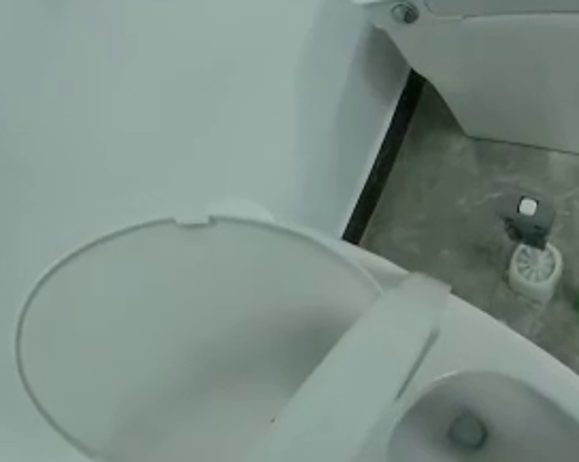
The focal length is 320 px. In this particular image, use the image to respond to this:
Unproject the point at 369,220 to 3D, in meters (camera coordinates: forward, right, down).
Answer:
(0.991, 0.236, -0.035)

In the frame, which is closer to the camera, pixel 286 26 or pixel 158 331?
pixel 158 331

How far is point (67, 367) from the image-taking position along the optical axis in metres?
0.233

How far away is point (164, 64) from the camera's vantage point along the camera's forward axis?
0.512 meters

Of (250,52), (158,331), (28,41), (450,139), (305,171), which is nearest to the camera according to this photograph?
(158,331)

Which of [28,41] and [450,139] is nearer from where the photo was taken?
[28,41]

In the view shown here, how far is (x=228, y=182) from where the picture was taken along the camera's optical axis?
0.648 m

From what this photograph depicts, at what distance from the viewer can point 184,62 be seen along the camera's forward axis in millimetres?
533

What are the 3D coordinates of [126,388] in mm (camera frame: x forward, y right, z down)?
(266, -161, 154)

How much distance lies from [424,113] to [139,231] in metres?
0.969

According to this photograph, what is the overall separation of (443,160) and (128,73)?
795 mm

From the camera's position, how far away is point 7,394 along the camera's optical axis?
397 mm

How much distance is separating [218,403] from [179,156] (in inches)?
16.86

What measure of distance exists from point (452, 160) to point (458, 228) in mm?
194

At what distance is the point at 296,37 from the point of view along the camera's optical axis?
67.5 centimetres

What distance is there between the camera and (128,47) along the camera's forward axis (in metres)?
0.465

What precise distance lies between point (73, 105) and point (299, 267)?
415mm

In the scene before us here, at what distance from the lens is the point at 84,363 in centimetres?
24.1

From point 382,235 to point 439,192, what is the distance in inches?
7.63

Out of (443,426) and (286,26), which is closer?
(443,426)

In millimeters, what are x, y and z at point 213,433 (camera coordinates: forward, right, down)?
(326, -84, 240)

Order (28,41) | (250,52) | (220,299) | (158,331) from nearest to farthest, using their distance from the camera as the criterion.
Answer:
1. (158,331)
2. (220,299)
3. (28,41)
4. (250,52)

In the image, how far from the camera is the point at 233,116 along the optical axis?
0.621 m
